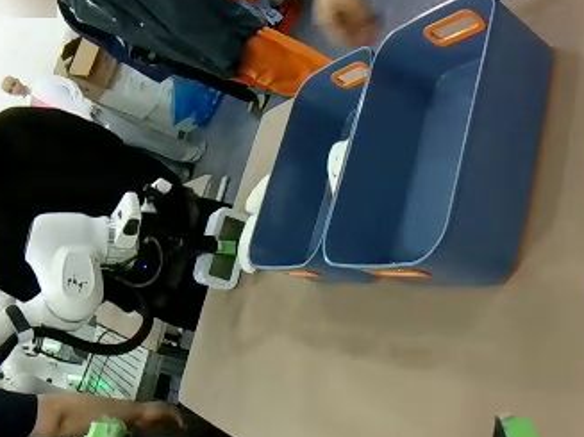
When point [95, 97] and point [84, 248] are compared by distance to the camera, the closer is point [84, 248].
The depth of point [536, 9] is 637 mm.
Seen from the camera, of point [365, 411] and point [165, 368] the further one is point [165, 368].
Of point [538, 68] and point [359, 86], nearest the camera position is point [538, 68].
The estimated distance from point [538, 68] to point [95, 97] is 5323 mm.
